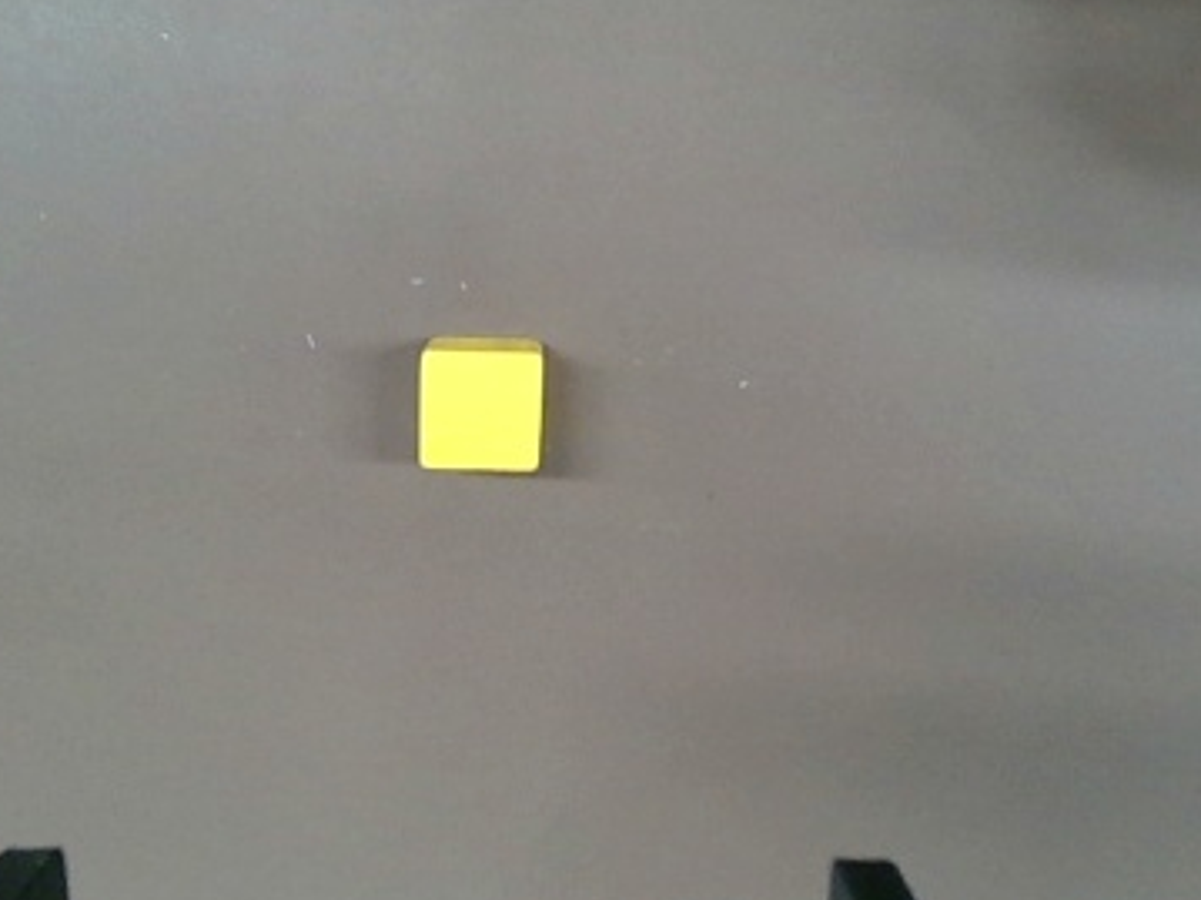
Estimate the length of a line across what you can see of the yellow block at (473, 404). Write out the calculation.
True size ≈ 5.5 cm
Edges: (416, 404), (550, 404)
Size in pixels = 550 − 416 = 134 px
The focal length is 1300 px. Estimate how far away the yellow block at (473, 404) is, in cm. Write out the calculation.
Distance = focal length × true size / size in pixels = 1300 × 5.5 / 134 = 53.4 cm
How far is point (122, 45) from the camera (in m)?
0.561
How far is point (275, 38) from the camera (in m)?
0.559
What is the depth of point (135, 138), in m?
0.567
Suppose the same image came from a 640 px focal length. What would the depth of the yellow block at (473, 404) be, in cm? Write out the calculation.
Distance = focal length × true size / size in pixels = 640 × 5.5 / 134 = 26.3 cm
